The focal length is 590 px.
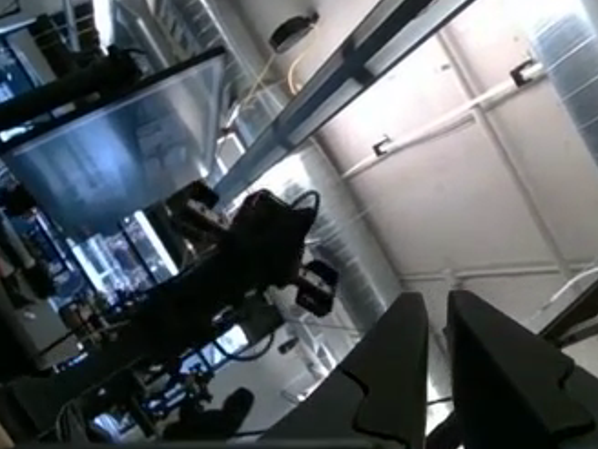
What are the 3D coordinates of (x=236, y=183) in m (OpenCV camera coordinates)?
(-0.436, -0.295, 4.314)

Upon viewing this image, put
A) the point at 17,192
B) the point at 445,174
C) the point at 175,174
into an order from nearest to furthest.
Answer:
the point at 17,192
the point at 175,174
the point at 445,174

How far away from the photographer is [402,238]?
3878 millimetres

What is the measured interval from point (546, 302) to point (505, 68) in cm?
125.9

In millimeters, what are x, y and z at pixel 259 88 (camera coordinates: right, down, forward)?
(-255, -920, 4042)

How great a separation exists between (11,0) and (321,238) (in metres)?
2.897

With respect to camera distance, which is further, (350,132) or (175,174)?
(350,132)

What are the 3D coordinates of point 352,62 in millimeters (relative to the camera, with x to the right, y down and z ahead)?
(206, -609, 2208)

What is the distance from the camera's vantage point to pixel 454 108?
292.6 centimetres

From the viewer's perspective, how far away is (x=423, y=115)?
314.6cm

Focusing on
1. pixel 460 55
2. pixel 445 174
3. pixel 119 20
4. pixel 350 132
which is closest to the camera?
pixel 460 55

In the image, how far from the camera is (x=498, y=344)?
79 millimetres

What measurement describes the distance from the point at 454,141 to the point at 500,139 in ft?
1.057

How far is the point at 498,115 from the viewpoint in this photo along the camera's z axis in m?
2.700

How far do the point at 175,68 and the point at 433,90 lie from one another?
84.44 inches

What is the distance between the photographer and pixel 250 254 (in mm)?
569

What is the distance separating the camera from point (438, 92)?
296.9cm

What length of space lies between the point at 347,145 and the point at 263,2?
3.653 ft

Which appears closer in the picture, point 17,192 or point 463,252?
point 17,192

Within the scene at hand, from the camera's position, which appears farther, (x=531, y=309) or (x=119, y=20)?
(x=119, y=20)

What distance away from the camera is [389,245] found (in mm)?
4048

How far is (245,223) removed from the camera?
566 millimetres

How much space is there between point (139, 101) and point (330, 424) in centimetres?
111.3
